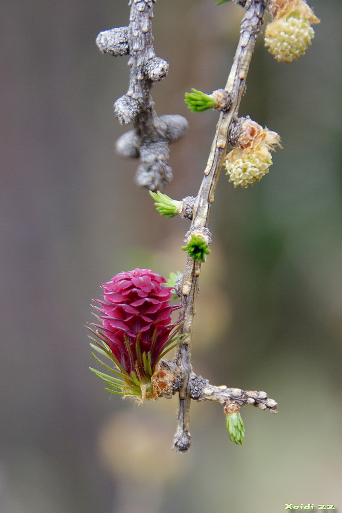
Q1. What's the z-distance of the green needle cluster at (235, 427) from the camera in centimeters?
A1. 8.8

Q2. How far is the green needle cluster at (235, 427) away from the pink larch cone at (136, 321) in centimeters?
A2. 2.3

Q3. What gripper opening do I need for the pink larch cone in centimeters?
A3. 1.3

